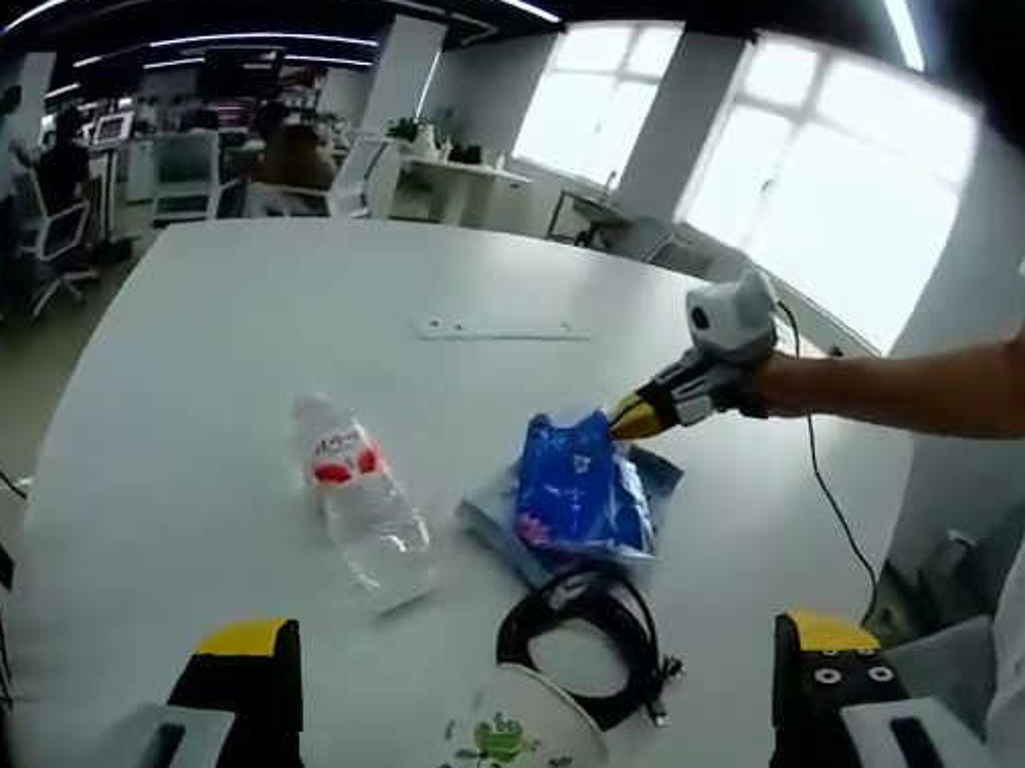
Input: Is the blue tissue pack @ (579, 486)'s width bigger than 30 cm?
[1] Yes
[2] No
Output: [2]
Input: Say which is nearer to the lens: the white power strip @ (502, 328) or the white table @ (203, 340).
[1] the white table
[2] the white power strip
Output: [1]
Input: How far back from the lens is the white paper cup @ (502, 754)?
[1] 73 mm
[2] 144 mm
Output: [2]
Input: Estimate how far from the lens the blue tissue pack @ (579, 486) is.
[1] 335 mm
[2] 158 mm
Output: [1]
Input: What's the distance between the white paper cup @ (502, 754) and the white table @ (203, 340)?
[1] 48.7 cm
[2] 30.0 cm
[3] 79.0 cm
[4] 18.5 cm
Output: [1]
